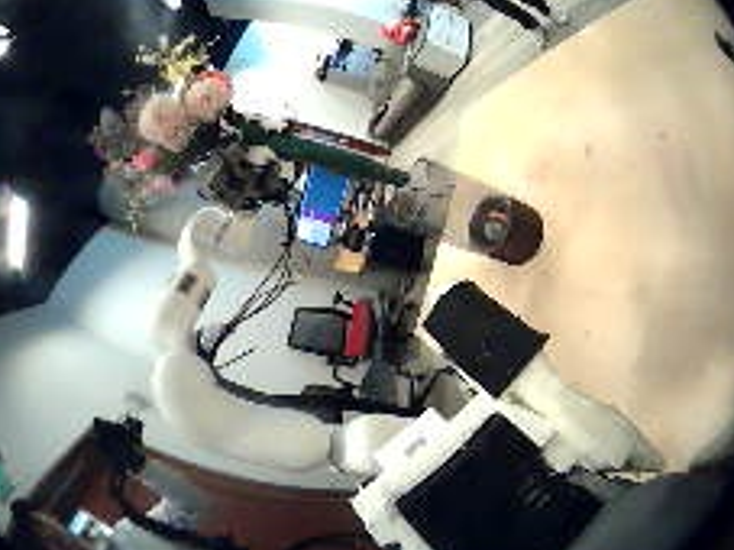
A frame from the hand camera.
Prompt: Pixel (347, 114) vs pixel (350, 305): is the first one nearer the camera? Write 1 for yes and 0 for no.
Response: 0

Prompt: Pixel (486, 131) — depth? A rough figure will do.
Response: Somewhere near 0.6m.

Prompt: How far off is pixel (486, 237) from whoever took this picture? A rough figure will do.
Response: 0.4m from the camera.

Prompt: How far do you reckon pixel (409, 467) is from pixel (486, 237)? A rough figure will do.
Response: approx 0.3m

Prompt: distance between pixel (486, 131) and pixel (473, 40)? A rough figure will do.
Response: They're about 2.6m apart.

